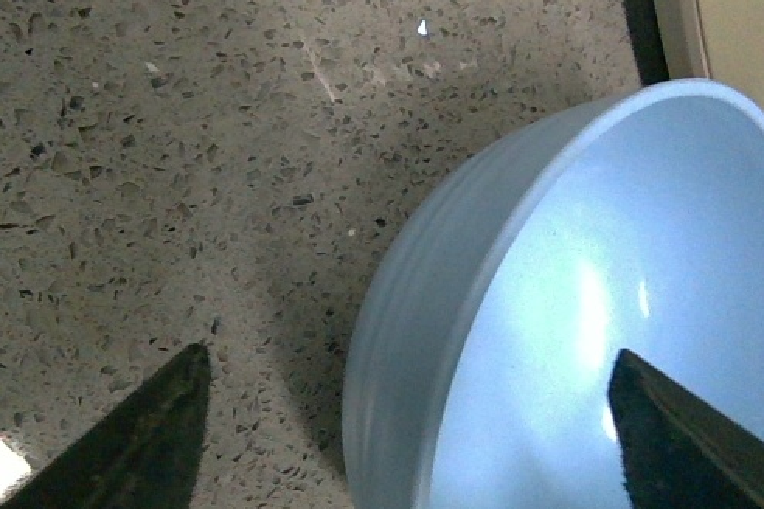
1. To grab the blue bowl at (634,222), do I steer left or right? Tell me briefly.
right
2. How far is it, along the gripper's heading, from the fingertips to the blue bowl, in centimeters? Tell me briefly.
About 7.4 cm, forward only.
